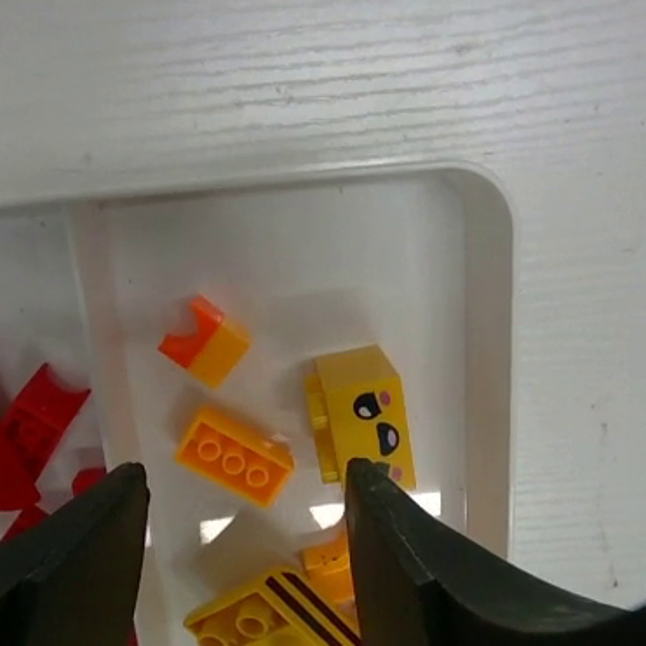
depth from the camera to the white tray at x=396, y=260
From the look of it, the white tray at x=396, y=260 is 19.5cm from the camera.
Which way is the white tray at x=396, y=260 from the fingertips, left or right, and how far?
Relative to the jaws, the side-to-side position of the white tray at x=396, y=260 is 4.1cm right.
